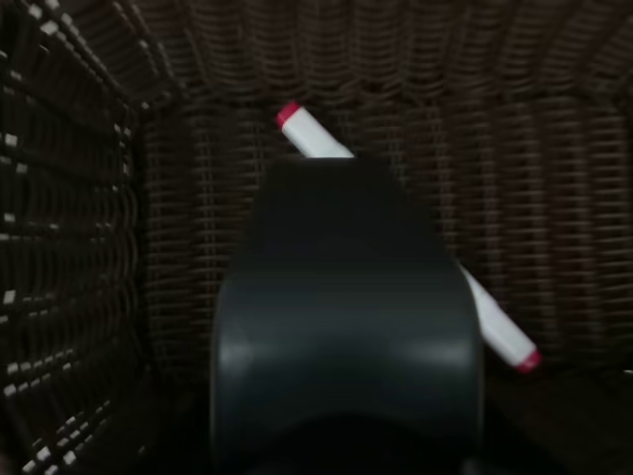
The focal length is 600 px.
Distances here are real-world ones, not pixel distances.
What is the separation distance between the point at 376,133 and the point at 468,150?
4.3 cm

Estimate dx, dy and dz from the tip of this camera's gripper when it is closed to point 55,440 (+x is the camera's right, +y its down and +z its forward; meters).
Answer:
(-0.089, 0.034, 0.071)

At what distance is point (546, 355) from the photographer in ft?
0.889

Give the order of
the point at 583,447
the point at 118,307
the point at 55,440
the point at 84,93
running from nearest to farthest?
the point at 583,447
the point at 55,440
the point at 84,93
the point at 118,307

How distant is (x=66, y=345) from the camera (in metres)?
0.215

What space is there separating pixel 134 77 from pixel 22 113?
0.061m

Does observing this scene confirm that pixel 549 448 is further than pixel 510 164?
No

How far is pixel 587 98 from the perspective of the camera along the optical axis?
0.279 m

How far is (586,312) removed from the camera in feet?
0.894

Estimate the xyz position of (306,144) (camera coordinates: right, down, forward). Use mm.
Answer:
(-7, -41, 255)

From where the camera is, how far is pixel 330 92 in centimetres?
27.3

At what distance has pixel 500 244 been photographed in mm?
274

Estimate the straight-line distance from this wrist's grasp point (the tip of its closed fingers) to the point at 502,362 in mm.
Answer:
158

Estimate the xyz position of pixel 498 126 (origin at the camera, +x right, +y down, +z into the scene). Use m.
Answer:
(0.081, -0.053, 0.276)

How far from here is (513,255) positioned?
0.274 m

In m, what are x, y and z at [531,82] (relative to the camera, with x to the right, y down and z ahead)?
(0.095, -0.073, 0.276)

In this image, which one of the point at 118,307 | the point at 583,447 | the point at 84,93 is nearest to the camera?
the point at 583,447

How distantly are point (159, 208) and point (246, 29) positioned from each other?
3.42 inches

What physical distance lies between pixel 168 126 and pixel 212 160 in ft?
0.082

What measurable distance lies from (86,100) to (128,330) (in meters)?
0.096

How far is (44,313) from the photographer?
0.206 m

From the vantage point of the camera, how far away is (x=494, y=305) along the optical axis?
0.861 feet

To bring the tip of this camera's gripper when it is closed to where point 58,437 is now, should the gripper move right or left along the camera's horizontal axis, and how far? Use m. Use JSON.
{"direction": "left", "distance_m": 0.089}

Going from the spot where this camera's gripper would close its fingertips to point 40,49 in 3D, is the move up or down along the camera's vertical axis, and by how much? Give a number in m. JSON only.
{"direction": "up", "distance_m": 0.095}

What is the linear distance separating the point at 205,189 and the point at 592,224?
0.579ft

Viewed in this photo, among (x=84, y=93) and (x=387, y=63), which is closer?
(x=84, y=93)

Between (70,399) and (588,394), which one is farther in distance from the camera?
(588,394)
